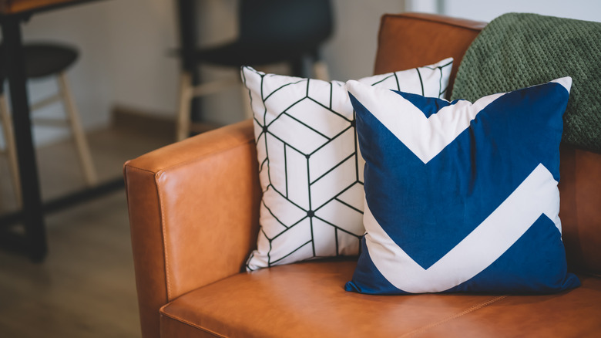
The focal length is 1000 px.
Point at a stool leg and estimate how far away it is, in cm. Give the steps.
Position in the image: (78, 133)
Endpoints: (60, 73), (93, 184)
Span in pixels = √((93 - 60)² + (184 - 73)²) = 116 px
True span ≈ 43.8 cm
Depth = focal length × true span / span in pixels = 1000 × 43.8 / 116 = 377.6 cm
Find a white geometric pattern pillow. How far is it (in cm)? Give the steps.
Position in the image: (315, 161)
Endpoints: (273, 265), (360, 79)
Span in pixels = √((360 - 273)² + (265 - 79)²) = 205 px
True span ≈ 45.1 cm
Depth = focal length × true span / span in pixels = 1000 × 45.1 / 205 = 220.0 cm
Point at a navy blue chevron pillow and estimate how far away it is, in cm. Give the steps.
Position in the image: (461, 193)
Endpoints: (366, 186), (558, 197)
Span in pixels = √((558 - 366)² + (197 - 186)²) = 192 px
True span ≈ 39.0 cm
Depth = focal length × true span / span in pixels = 1000 × 39.0 / 192 = 203.1 cm
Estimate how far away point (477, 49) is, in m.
2.26
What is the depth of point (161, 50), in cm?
447.5
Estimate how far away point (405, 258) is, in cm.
203.1
